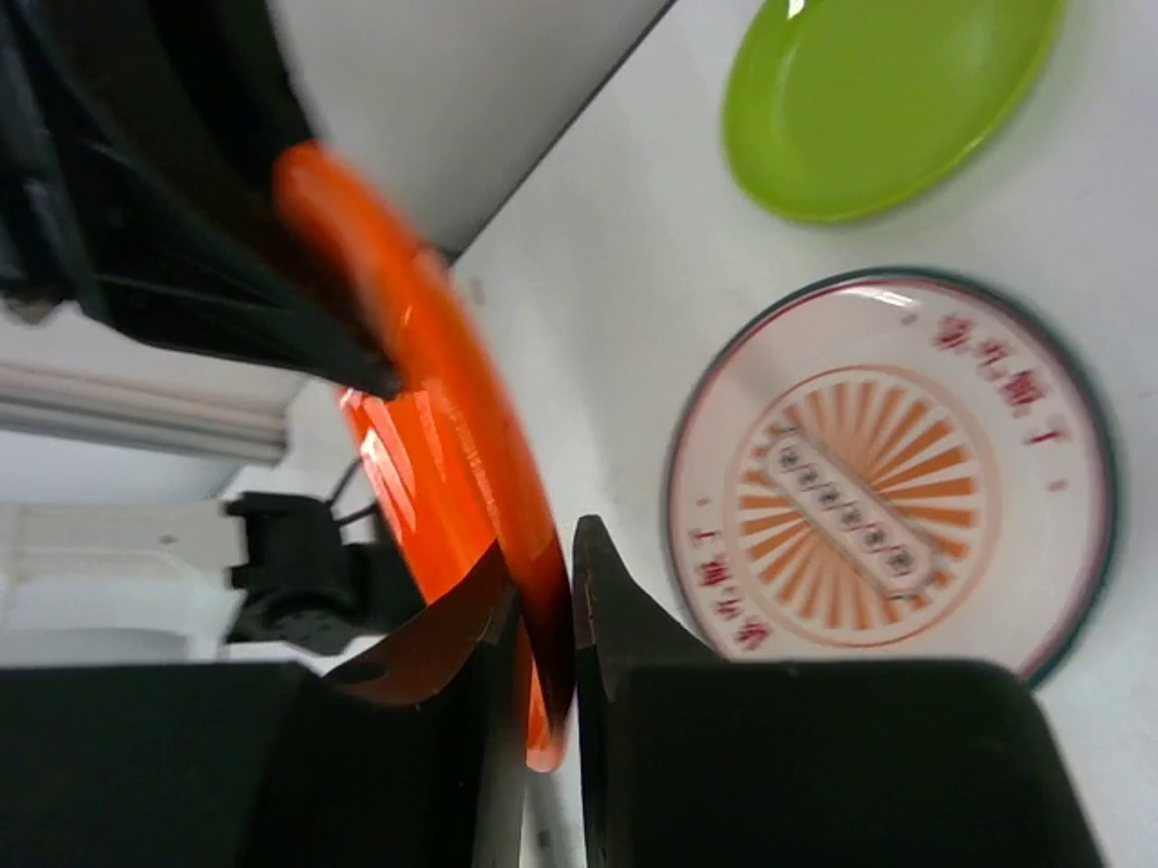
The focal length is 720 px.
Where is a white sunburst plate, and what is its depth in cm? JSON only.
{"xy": [891, 474], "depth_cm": 27.4}
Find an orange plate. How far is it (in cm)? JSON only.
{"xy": [420, 443], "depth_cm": 20.5}
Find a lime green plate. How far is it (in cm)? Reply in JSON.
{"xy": [858, 100], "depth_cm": 31.8}
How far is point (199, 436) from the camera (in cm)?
71.2
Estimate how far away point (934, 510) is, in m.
0.260
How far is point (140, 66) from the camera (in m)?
0.141
